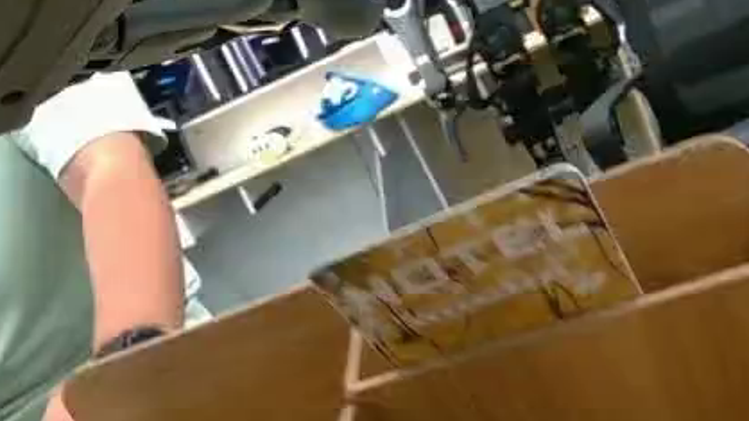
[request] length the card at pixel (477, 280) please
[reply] Around 5.2 centimetres
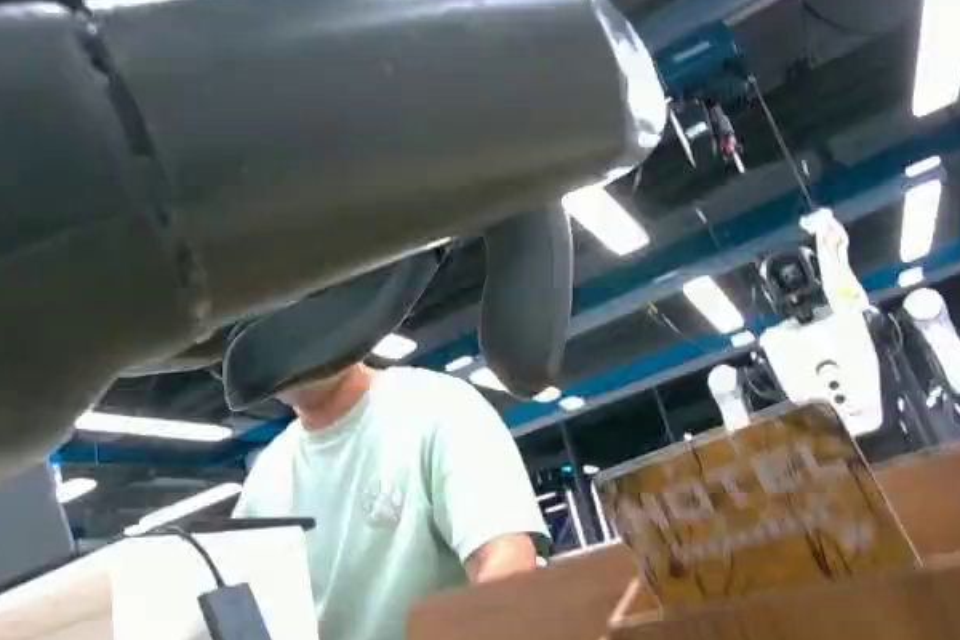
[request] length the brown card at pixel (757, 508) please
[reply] Around 5.6 centimetres
